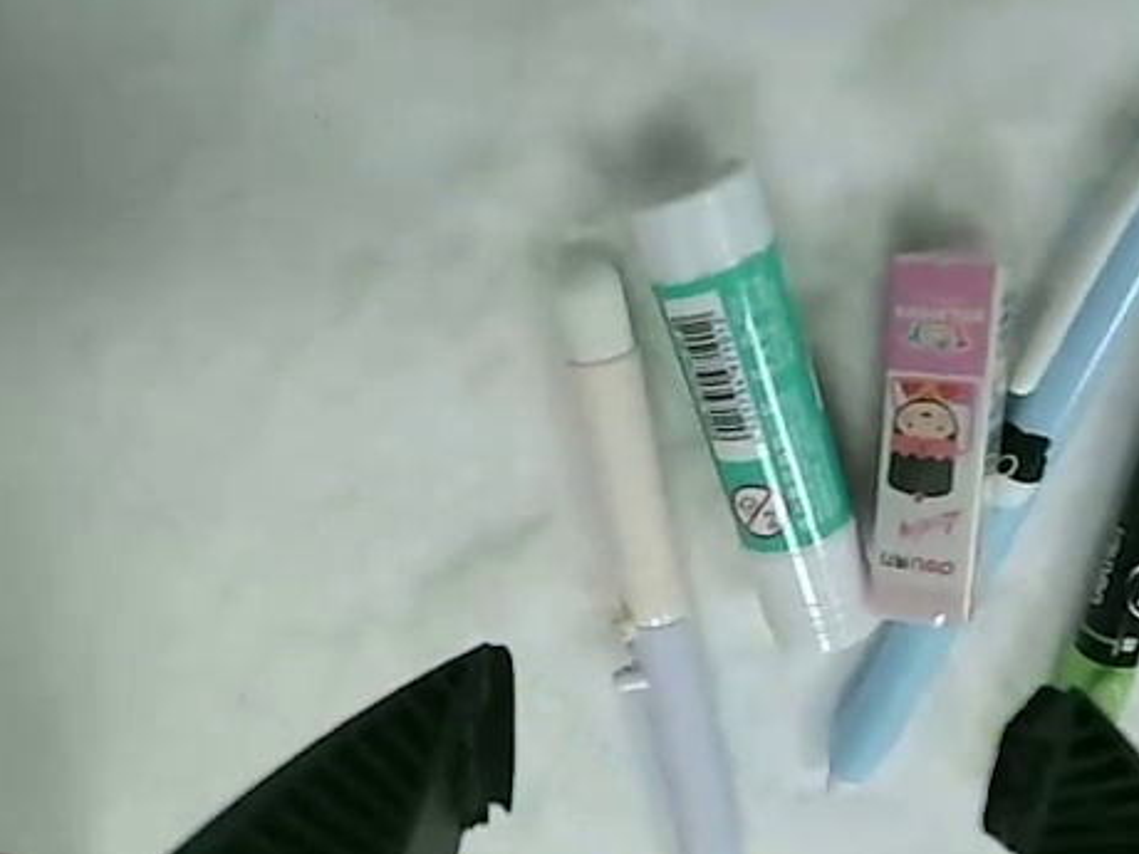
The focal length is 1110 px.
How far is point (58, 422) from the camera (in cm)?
19.5
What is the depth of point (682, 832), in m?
0.222
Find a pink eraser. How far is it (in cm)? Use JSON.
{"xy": [944, 298], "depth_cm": 16.2}
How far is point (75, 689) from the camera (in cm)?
21.8
